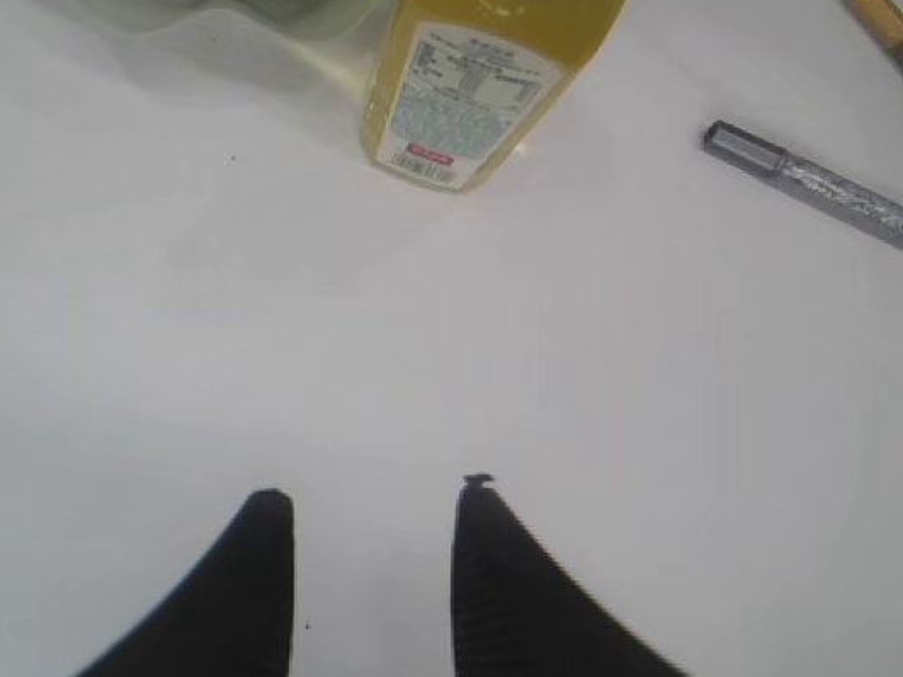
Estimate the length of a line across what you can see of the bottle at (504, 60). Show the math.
Physical span ≈ 5.6 cm
Endpoints: (387, 29), (571, 78)
Span in the image = √((571 − 387)² + (78 − 29)²) = 190 px
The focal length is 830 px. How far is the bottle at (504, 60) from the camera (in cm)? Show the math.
Depth = focal length × physical span ÷ span in the image = 830 × 5.6 ÷ 190 = 24.5 cm
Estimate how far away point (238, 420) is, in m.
0.325
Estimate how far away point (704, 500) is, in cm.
34.5
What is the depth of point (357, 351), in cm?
33.4
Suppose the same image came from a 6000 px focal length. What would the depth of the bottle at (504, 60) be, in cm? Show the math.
Depth = focal length × physical span ÷ span in the image = 6000 × 5.6 ÷ 190 = 176.8 cm
